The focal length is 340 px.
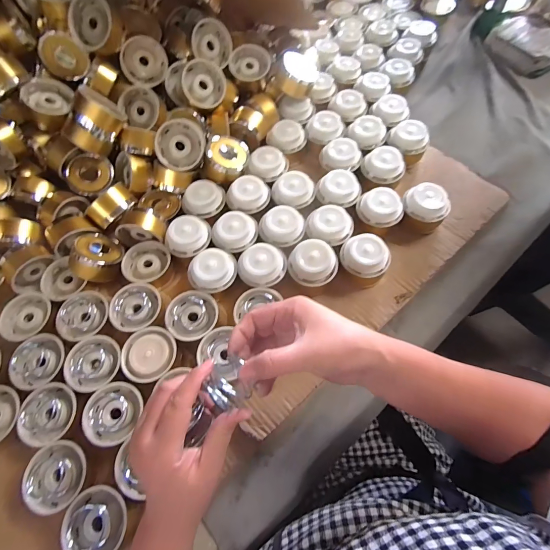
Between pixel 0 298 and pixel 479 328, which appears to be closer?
pixel 0 298

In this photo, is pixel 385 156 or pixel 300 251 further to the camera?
pixel 385 156

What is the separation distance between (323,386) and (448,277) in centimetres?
24.2

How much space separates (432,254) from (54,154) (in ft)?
1.859

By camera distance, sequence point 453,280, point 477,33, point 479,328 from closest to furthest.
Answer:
point 453,280 → point 477,33 → point 479,328

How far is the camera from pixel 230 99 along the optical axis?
1.848ft

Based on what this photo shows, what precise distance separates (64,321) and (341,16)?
79.8 cm

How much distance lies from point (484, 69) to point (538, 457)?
69.9cm

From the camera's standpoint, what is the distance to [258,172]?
530mm

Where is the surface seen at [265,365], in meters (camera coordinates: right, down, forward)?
(-0.007, 0.070, 0.259)

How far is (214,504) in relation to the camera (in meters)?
0.372

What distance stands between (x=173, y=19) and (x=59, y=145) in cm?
29.2

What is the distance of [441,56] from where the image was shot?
705 millimetres

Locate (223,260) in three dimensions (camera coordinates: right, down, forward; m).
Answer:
(-0.069, -0.019, 0.453)

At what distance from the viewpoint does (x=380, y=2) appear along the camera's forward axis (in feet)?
2.469

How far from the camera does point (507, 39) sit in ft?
2.221

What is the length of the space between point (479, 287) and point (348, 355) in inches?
12.56

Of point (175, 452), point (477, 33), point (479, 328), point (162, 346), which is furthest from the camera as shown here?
point (479, 328)

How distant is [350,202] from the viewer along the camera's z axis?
0.510 m

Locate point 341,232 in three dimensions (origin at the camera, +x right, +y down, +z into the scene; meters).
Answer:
(0.092, -0.059, 0.472)

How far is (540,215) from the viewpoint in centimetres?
51.7

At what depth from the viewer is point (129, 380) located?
1.325 feet
